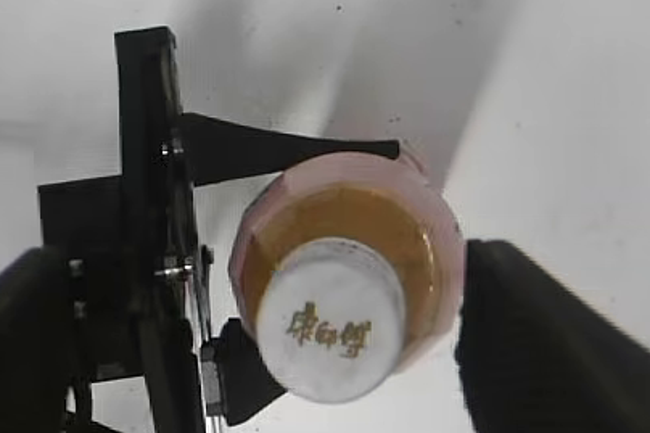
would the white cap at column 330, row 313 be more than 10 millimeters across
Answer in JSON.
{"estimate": true}
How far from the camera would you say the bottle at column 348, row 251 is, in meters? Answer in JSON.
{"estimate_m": 0.16}
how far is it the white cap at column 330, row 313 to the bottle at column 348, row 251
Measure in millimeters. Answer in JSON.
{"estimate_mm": 14}
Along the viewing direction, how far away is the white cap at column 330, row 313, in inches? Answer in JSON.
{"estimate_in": 6}
